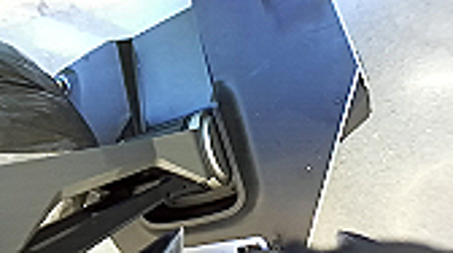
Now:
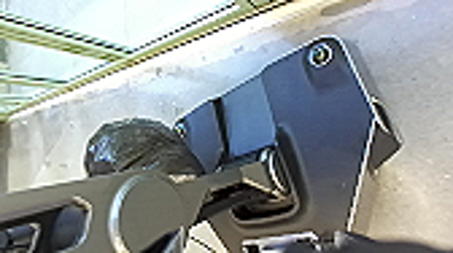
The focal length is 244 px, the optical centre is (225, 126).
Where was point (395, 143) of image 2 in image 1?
[366, 110]
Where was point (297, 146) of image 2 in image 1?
[245, 111]
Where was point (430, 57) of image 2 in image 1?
[388, 17]
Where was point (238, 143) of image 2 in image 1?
[154, 108]
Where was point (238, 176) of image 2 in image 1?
[150, 155]
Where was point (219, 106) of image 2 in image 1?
[127, 50]
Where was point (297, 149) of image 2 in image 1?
[245, 115]
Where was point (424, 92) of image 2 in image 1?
[378, 58]
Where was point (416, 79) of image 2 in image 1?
[371, 40]
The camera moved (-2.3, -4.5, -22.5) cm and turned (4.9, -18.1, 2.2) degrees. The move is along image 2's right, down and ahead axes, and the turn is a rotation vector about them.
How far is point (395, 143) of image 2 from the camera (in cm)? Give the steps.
In image 1: (366, 110)
Lens distortion: small
Without the rotation = (366, 110) rotated by (-4.9, 18.1, -2.2) degrees = (496, 121)
Parallax in x = 496 - 395 = 101 px
Pixels from centre = 496 - 225 = 271 px
Depth = (focal length * move right - pixels from centre * move ahead) / parallax = (244 * (-2.3) - 271 * (-22.5)) / 101 = (-561.2 - (-6097.5)) / 101 = 5536.3 / 101 = 54.8 cm
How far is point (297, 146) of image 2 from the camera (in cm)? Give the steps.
In image 1: (245, 111)
Lens distortion: small
Without the rotation = (245, 111) rotated by (-4.9, 18.1, -2.2) degrees = (327, 129)
Parallax in x = 327 - 297 = 30 px
Pixels from centre = 327 - 225 = 102 px
Depth = (focal length * move right - pixels from centre * move ahead) / parallax = (244 * (-2.3) - 102 * (-22.5)) / 30 = (-561.2 - (-2295)) / 30 = 1733.8 / 30 = 57.8 cm
